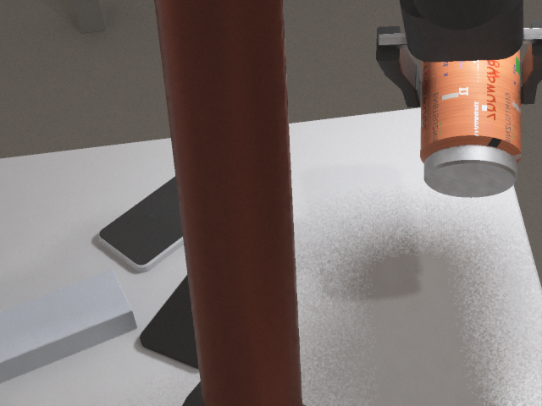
i need the depth for the jar at (471, 126)
No need to be exact. Say it as you would aloud.

ninety-three centimetres

Camera distance of pixel (122, 251)? No need to be exact. Say it as you would aloud.

one hundred sixteen centimetres

30 centimetres — is pixel (290, 294) closer than that to the camera? Write 1 for yes and 0 for no.

0

What's the z-distance of pixel (196, 361) from the camera? No need to be exact. Say it as you would aloud.

one hundred six centimetres

Of pixel (473, 70) and pixel (116, 319), which sits deeper in the scene?

pixel (116, 319)

Pixel (168, 226) — depth? No need to be exact. Say it as you would aloud.

one hundred eighteen centimetres

Find the distance between pixel (71, 299) and the camera. No need to be exact. Say it as you would aloud.

one hundred eleven centimetres

